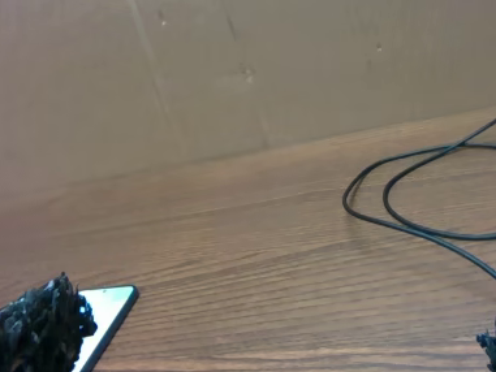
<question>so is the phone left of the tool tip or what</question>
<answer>yes</answer>
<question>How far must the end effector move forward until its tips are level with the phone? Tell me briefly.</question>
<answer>0.235m from the fingertips.</answer>
